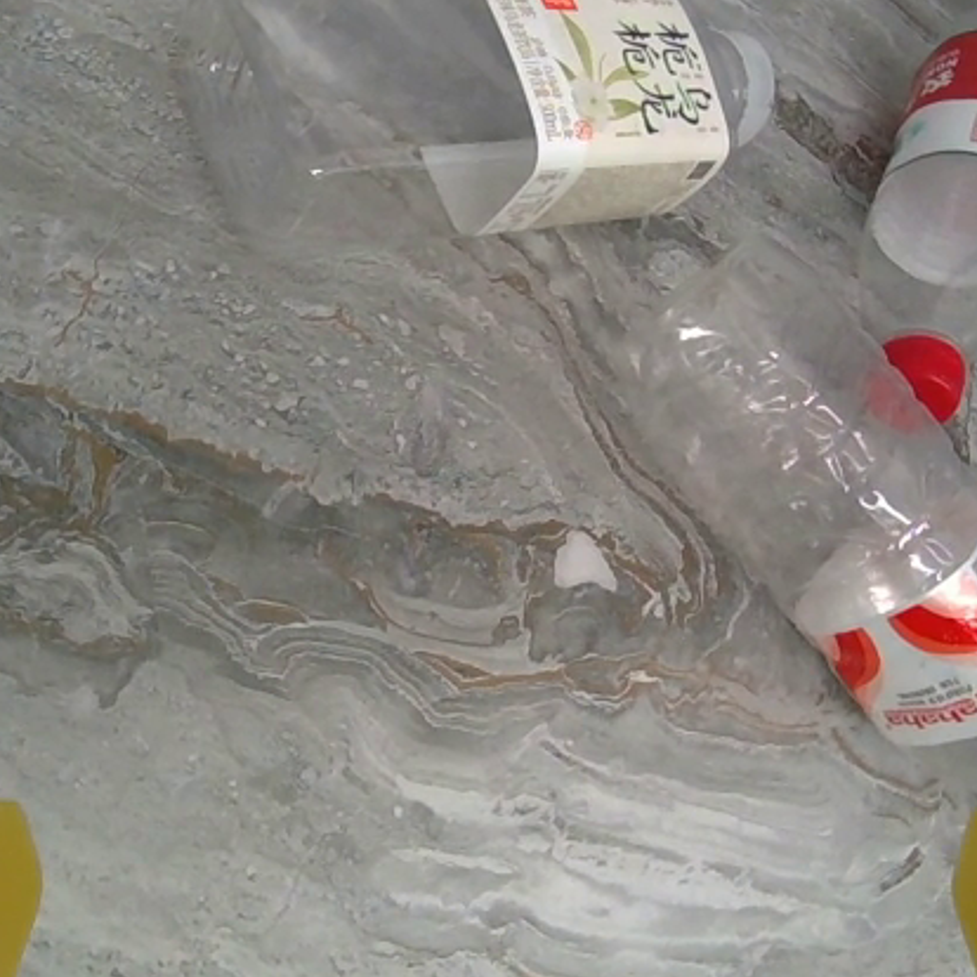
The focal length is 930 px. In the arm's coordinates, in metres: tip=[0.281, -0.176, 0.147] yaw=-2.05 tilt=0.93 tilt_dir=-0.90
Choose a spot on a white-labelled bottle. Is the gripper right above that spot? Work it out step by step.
White-labelled bottle: pixel (492, 93)
Going straight down, the gripper lands at: (203, 861)
Error right in the picture: about 0.040 m
Error up in the picture: about 0.187 m
Picture right, in the arm's axes = (cos(yaw), sin(yaw)) = (cos(-2.05), sin(-2.05)) = (-0.461, -0.887)
Picture up, in the arm's axes = (-sin(yaw), cos(yaw)) = (0.887, -0.461)
Move = error right * picture right + error up * picture up = 0.040 * (-0.461, -0.887) + 0.187 * (0.887, -0.461) = (0.147, -0.122) m
New position = tip + move = (0.281, -0.176) + (0.147, -0.122) = (0.428, -0.298) m
Distance to move = sqrt(0.147^2 + (-0.122)^2) = 0.191 m
Lined up (within 0.02 m)? 0.191 >= 0.02, so no
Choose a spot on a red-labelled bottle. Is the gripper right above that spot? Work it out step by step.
Red-labelled bottle: pixel (961, 164)
Going straight down, the gripper lands at: (203, 861)
Error right in the picture: about 0.241 m
Error up in the picture: about 0.247 m
Picture right, in the arm's axes = (cos(yaw), sin(yaw)) = (cos(-2.05), sin(-2.05)) = (-0.461, -0.887)
Picture up, in the arm's axes = (-sin(yaw), cos(yaw)) = (0.887, -0.461)
Move = error right * picture right + error up * picture up = 0.241 * (-0.461, -0.887) + 0.247 * (0.887, -0.461) = (0.108, -0.328) m
New position = tip + move = (0.281, -0.176) + (0.108, -0.328) = (0.389, -0.504) m
Distance to move = sqrt(0.108^2 + (-0.328)^2) = 0.345 m
Lined up (within 0.02 m)? 0.345 >= 0.02, so no
